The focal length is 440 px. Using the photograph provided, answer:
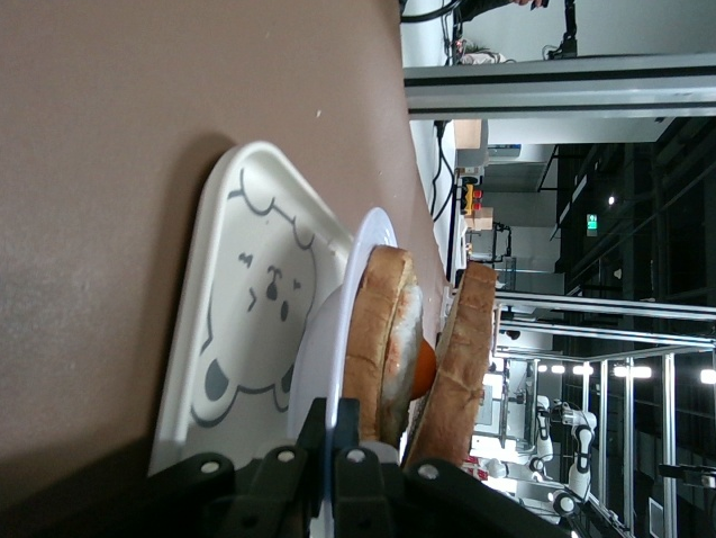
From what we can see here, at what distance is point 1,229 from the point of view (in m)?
0.092

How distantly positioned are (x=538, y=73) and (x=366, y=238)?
31.0 cm

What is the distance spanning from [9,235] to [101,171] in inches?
1.17

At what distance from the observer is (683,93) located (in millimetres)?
372

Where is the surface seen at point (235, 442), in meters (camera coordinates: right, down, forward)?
(-0.052, 0.074, 0.185)

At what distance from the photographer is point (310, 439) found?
0.130 m

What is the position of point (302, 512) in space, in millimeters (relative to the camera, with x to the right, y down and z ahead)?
(-14, 62, 109)

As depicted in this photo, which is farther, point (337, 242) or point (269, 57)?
point (337, 242)

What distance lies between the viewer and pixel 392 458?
0.444 feet

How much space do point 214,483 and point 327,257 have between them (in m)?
0.189

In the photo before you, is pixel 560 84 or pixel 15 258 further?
pixel 560 84

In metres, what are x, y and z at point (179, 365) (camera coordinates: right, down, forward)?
(-0.057, 0.031, 0.139)

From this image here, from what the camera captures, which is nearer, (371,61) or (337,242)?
(337,242)

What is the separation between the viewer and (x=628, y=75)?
1.256 ft

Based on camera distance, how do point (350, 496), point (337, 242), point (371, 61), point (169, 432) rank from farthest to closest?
point (371, 61)
point (337, 242)
point (169, 432)
point (350, 496)

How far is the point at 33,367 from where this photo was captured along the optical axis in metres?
0.100

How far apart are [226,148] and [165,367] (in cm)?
8.6

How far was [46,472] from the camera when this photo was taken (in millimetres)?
105

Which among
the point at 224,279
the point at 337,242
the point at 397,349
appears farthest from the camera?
the point at 337,242

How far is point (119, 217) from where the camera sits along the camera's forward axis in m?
0.123

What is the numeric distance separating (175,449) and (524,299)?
4.827 ft

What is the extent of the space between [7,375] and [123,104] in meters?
0.075

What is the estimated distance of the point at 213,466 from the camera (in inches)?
4.30
